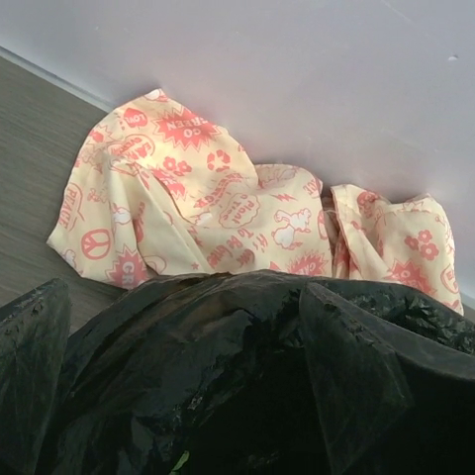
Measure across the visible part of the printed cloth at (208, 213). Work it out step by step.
Physical size ~ 39.4 cm
Edges: (73, 167), (458, 298)
Size in pixels = sqrt((458 - 73)**2 + (298 - 167)**2) = 407 px
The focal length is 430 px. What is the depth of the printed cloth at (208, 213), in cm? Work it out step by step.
Distance = focal length * physical size / size in pixels = 430 * 39.4 / 407 = 41.6 cm
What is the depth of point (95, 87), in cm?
46.0
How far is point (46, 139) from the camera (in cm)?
41.3
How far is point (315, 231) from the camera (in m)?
0.42
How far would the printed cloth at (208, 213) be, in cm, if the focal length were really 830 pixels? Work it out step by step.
Distance = focal length * physical size / size in pixels = 830 * 39.4 / 407 = 80.3 cm
